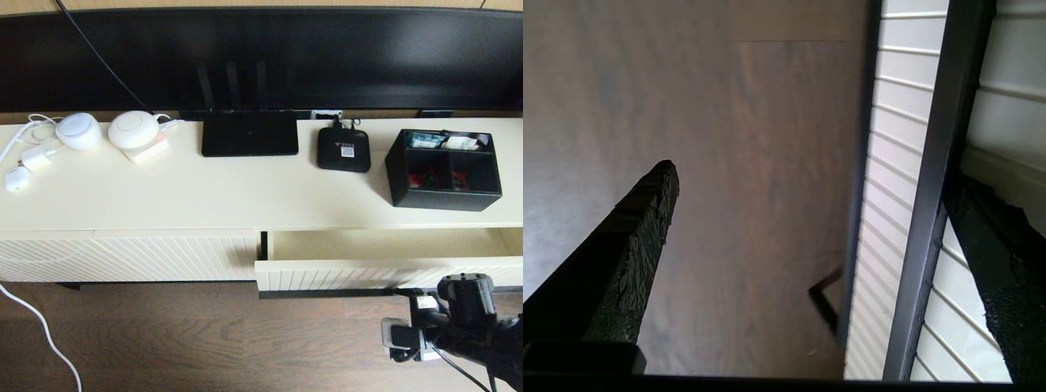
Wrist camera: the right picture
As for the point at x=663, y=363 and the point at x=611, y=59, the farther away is the point at x=663, y=363.
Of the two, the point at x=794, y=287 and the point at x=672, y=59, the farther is the point at x=794, y=287.
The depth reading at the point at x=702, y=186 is 38.1 cm.
